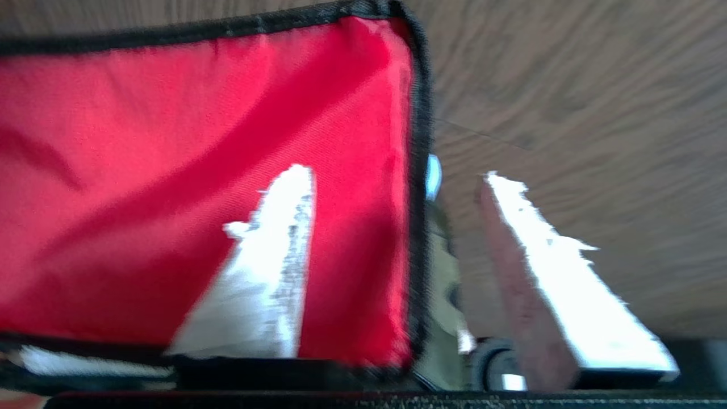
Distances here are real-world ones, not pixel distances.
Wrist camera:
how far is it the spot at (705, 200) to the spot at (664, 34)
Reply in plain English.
Straight-line distance, the spot at (705, 200) to the spot at (664, 34): 6.7 inches.
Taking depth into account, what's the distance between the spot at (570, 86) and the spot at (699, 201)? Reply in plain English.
distance from the spot at (570, 86) to the spot at (699, 201) is roughly 6.8 inches
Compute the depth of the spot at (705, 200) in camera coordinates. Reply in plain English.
The photo places the spot at (705, 200) at a depth of 11.5 inches.
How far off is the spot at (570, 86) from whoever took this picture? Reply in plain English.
In camera coordinates, the spot at (570, 86) has a depth of 8.9 inches.
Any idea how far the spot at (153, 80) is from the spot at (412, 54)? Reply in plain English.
The 3D distance between the spot at (153, 80) and the spot at (412, 54) comes to 6.2 inches.
